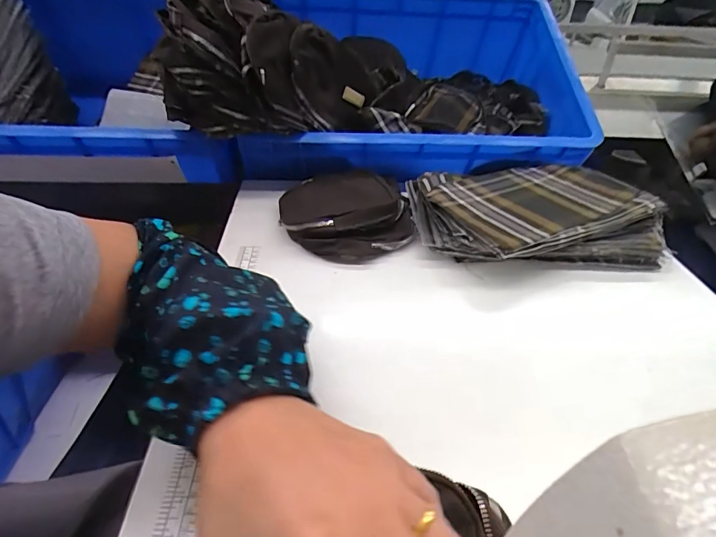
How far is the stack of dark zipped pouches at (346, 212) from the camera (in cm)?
52.6
